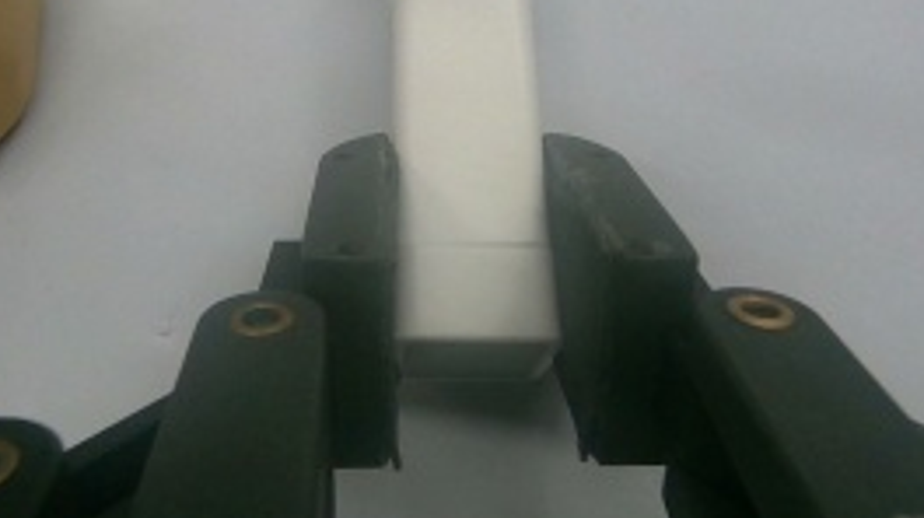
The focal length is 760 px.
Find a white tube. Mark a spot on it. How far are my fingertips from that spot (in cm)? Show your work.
Where the fingertips would meet: at (472, 250), depth ≈ 11.2 cm
White tube: at (477, 320), depth ≈ 8.0 cm
Ahead = object depth - fingertip depth = 8.0 - 11.2 = -3.2 cm
Right of the fingertips ≈ -0.2 cm
Down from the fingertips ≈ 0.5 cm
Total distance = sqrt(ahead^2 + right^2 + down^2) = sqrt((-3.2)^2 + (-0.2)^2 + 0.5^2) = 3.2 cm
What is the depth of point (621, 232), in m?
0.072
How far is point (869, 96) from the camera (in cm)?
12.4
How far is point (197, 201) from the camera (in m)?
0.116
